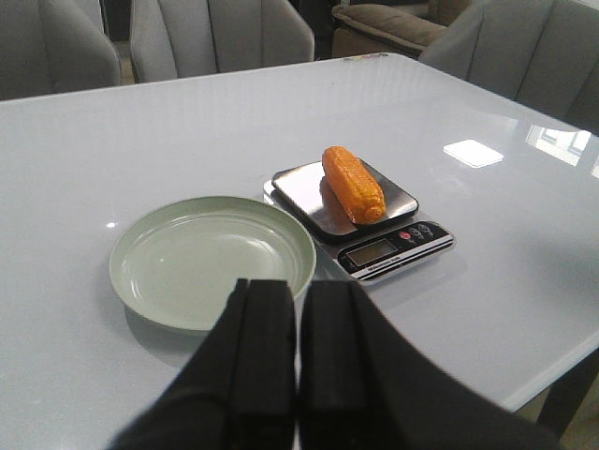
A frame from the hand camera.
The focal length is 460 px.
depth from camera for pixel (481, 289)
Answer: 48.3cm.
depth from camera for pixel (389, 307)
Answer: 45.2cm.
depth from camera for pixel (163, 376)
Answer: 37.1cm.
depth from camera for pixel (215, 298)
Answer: 43.3cm.
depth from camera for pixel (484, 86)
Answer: 116.9cm.
